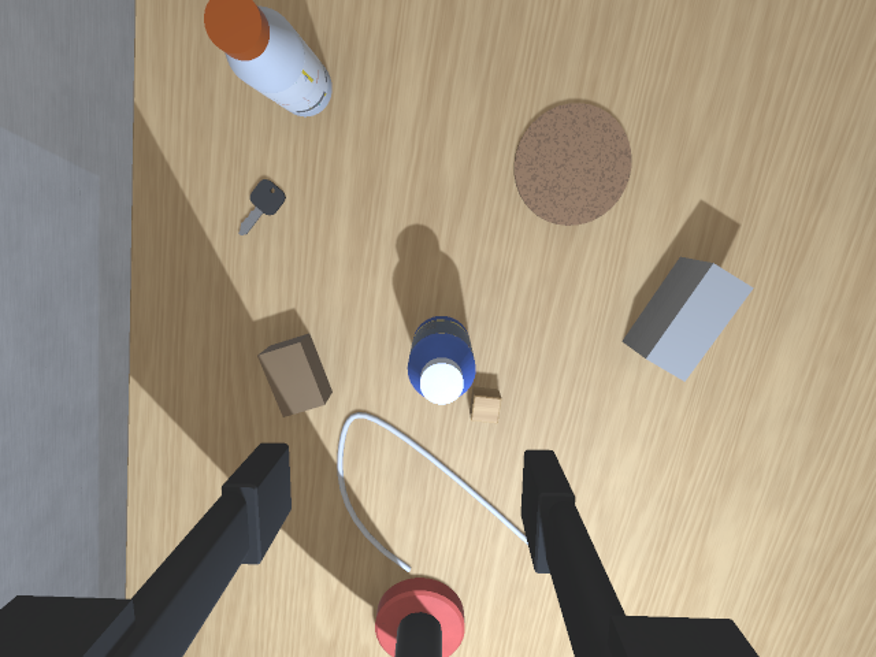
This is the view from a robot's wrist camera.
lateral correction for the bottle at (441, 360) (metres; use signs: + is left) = -0.005
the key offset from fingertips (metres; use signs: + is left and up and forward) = (+0.144, +0.085, +0.301)
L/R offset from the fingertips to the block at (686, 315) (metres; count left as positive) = -0.192
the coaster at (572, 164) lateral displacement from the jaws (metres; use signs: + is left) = -0.110
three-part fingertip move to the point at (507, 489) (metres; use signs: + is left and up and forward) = (-0.066, -0.181, +0.321)
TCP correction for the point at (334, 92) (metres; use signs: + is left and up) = (+0.082, +0.171)
